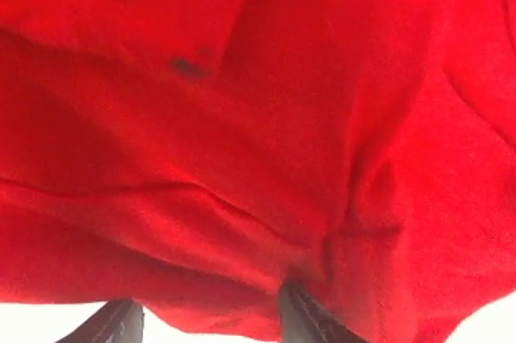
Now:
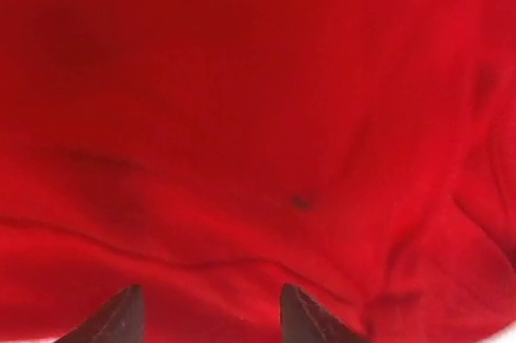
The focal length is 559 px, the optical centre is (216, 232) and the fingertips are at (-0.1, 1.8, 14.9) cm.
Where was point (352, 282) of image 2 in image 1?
[303, 210]
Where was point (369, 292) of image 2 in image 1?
[326, 222]
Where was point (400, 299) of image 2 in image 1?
[371, 231]
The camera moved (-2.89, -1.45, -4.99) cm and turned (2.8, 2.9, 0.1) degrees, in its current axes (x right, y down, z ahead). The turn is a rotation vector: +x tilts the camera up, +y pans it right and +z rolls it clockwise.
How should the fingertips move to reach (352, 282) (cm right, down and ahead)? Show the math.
In image 1: (303, 210)
Lens distortion: small
Without the rotation = (303, 210) rotated by (-2.8, -2.9, -0.1) degrees = (274, 237)
Parallax in x = 274 − 352 = -78 px
Pixels from centre = 274 − 216 = 58 px
Depth = (focal length × move right − pixels from centre × move ahead) / parallax = (559 × (-2.89) − 58 × (-4.99)) / (-78) = (-1615.51 − (-289.42)) / (-78) = -1326.09 / (-78) = 17.0 cm
Right of the camera = (x − centre x) × depth / focal length = (352 − 216) × 17.0 / 559 = 4.1 cm
Down from the camera = (y − centre y) × depth / focal length = (282 − 232) × 17.0 / 559 = 1.5 cm
Offset = (right, down, depth) − fingertips = (4.1, 1.5, 17.0) − (-0.1, 1.8, 14.9) = (4.2, -0.3, 2.1) cm
Between the fingers? no
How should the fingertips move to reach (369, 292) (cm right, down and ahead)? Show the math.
In image 1: (326, 222)
Lens distortion: small
Without the rotation = (326, 222) rotated by (-2.8, -2.9, -0.1) degrees = (297, 249)
Parallax in x = 297 − 369 = -72 px
Pixels from centre = 297 − 216 = 81 px
Depth = (focal length × move right − pixels from centre × move ahead) / parallax = (559 × (-2.89) − 81 × (-4.99)) / (-72) = (-1615.51 − (-404.19)) / (-72) = -1211.32 / (-72) = 16.8 cm
Right of the camera = (x − centre x) × depth / focal length = (369 − 216) × 16.8 / 559 = 4.6 cm
Down from the camera = (y − centre y) × depth / focal length = (292 − 232) × 16.8 / 559 = 1.8 cm
Offset = (right, down, depth) − fingertips = (4.6, 1.8, 16.8) − (-0.1, 1.8, 14.9) = (4.7, 0.0, 1.9) cm
Between the fingers? maybe
